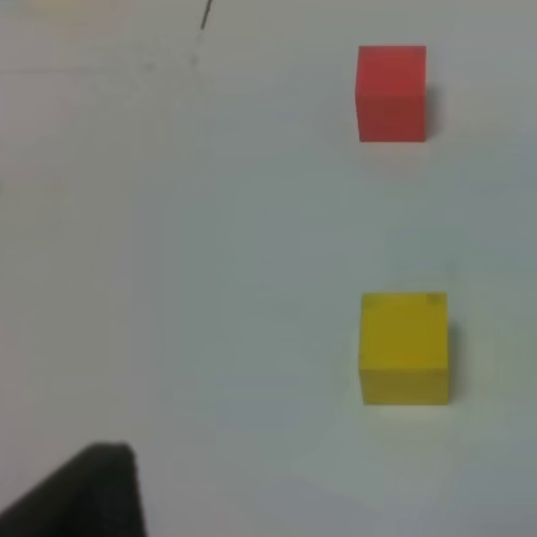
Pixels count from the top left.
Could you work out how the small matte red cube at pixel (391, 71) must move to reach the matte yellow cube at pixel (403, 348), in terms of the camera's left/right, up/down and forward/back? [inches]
0.2 right, 5.8 down and 4.0 back
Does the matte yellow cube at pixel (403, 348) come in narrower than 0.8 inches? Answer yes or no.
no
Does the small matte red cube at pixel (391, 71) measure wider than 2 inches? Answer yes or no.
no
